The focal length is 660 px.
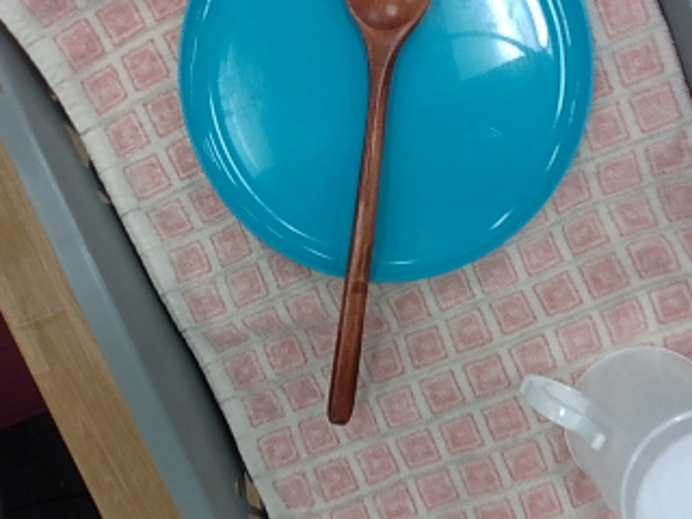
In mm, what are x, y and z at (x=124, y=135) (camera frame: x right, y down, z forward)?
(-108, -57, 309)

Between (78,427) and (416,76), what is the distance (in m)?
0.314

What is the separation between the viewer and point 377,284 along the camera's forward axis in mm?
314

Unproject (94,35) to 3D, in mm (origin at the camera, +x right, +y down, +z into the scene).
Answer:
(-119, -100, 300)

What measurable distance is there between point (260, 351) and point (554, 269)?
14.7cm

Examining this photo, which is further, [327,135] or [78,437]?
[78,437]

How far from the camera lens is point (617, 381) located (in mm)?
285

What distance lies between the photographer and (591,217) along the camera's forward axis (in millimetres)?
303

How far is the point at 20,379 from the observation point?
2.943ft

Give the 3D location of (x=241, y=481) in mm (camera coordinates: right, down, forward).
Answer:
(-59, 114, 340)

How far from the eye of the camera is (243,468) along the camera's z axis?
13.56 inches

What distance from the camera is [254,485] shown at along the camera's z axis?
0.339 metres

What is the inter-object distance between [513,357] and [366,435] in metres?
0.081

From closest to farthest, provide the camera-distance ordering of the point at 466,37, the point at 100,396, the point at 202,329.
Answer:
the point at 466,37, the point at 202,329, the point at 100,396

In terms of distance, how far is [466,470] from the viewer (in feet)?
1.045

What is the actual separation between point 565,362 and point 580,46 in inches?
5.46

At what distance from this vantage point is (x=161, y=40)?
0.302 m

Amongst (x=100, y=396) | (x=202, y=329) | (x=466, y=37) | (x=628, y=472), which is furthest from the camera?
(x=100, y=396)

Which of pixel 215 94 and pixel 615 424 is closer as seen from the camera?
pixel 615 424

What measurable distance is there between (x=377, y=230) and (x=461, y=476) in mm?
126

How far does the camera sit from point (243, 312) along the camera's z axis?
31.7 cm

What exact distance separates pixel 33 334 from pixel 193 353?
0.151 metres

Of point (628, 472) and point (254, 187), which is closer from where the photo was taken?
point (628, 472)
